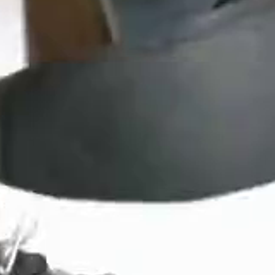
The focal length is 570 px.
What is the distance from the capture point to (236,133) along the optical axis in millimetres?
424

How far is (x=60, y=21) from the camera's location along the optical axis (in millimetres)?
1153

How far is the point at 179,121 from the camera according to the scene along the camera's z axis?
0.454 meters

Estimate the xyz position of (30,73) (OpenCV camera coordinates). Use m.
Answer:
(-0.114, -0.069, 0.603)

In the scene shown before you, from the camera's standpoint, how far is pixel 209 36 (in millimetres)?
559

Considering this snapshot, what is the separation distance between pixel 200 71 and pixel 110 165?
0.134m

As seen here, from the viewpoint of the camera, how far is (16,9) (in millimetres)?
859

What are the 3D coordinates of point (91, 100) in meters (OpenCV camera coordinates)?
(-0.041, -0.033, 0.516)

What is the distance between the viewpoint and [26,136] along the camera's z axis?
19.31 inches

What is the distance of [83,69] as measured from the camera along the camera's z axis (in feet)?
1.890

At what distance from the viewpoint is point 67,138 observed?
47.1 centimetres

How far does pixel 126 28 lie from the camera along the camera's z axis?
9.519ft

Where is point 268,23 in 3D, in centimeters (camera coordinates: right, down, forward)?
(11.1, -10.1, 55.0)
